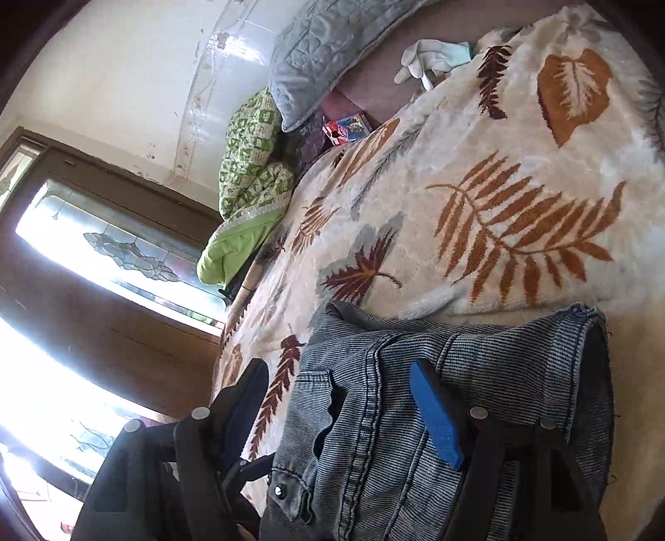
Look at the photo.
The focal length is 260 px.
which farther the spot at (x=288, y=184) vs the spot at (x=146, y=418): spot at (x=146, y=418)
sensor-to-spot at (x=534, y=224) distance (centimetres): 13
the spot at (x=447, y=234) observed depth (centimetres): 19
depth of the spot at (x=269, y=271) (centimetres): 60
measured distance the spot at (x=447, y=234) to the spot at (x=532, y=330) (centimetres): 13
